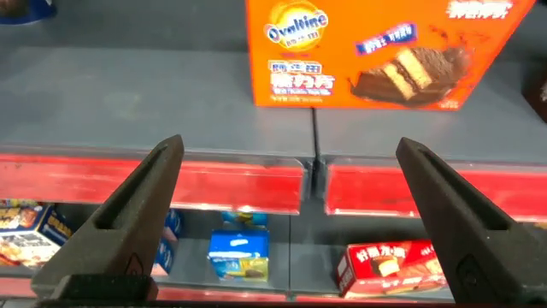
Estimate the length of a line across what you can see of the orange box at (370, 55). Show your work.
Actual size: about 19.2 cm
Endpoints: (250, 55), (496, 55)
Size in the image = 496 - 250 = 246 px
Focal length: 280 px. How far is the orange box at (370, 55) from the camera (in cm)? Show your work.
Distance = focal length * actual size / size in the image = 280 * 19.2 / 246 = 21.9 cm
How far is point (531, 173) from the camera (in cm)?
22.1
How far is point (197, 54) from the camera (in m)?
0.312
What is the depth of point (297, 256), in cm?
62.2
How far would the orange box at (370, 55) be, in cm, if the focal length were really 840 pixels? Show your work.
Distance = focal length * actual size / size in the image = 840 * 19.2 / 246 = 65.6 cm
